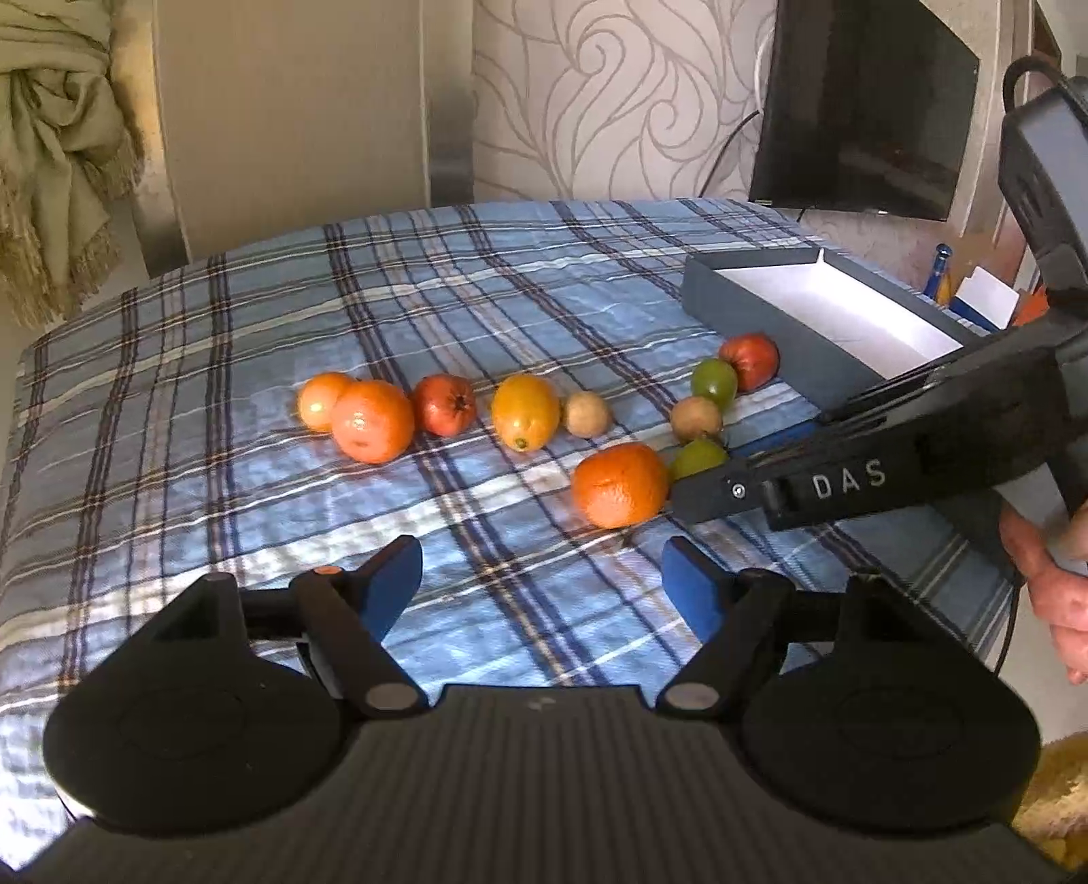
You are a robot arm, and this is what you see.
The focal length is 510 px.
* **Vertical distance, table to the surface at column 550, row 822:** 115 mm
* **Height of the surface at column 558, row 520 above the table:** 0 mm
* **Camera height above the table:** 166 mm
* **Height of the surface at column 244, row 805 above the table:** 115 mm
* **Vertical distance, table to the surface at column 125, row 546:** 0 mm
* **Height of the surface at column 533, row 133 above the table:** 70 mm
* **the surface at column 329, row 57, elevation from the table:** 192 mm
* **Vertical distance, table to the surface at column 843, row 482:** 88 mm
